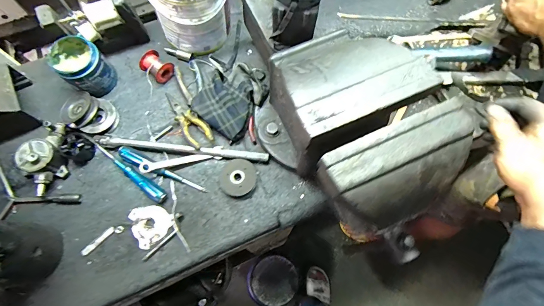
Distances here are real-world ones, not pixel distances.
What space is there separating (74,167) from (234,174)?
33.7cm

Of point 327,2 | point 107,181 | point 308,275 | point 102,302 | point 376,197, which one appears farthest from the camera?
point 308,275

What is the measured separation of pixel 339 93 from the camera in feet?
1.306

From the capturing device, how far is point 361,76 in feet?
1.345

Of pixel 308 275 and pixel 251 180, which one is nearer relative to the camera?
pixel 251 180

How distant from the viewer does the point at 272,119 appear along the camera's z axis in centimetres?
63.1

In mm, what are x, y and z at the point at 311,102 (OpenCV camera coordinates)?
(52, -67, 396)

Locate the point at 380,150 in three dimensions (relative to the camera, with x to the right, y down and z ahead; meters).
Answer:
(0.133, -0.003, 0.367)

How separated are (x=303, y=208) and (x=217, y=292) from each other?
50.6 centimetres

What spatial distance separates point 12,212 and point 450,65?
99.5 cm

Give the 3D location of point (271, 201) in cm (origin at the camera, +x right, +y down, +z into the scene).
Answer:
(0.0, 10.0, 61.7)

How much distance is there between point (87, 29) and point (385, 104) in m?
0.616

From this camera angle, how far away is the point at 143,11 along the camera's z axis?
3.028ft

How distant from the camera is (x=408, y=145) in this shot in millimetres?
369

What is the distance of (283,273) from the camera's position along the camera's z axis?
1.271m

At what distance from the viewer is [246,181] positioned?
60.3cm

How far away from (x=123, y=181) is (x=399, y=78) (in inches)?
22.05

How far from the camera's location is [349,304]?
4.542 feet

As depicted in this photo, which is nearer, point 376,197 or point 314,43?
point 376,197

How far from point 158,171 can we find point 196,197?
95 millimetres

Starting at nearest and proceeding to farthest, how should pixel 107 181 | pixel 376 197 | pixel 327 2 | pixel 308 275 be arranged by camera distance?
pixel 376 197 → pixel 107 181 → pixel 327 2 → pixel 308 275

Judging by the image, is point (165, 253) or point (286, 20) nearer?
point (286, 20)

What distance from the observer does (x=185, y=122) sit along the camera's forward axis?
64.9 cm
